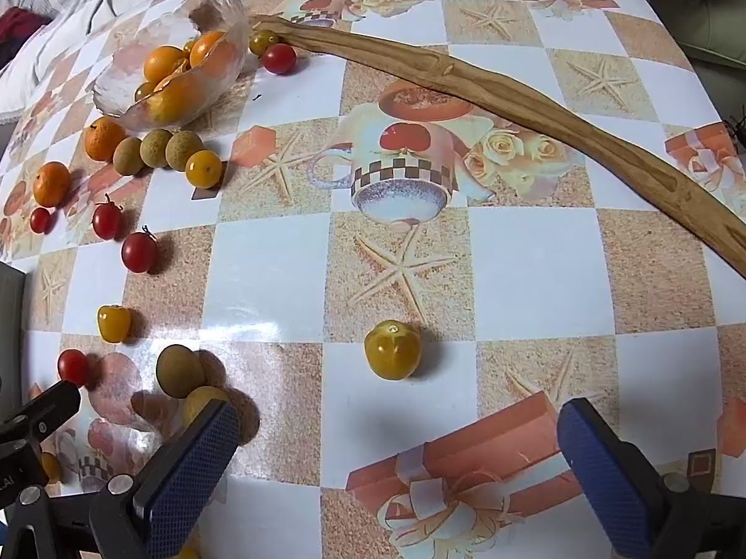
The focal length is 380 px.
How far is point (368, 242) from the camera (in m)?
0.17
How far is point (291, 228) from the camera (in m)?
0.18
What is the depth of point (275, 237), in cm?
18.0
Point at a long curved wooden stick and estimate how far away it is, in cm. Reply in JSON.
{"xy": [660, 184], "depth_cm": 15.6}
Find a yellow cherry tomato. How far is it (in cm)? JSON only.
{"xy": [393, 345], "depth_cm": 14.2}
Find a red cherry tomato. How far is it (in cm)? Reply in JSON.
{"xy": [281, 56], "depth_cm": 20.1}
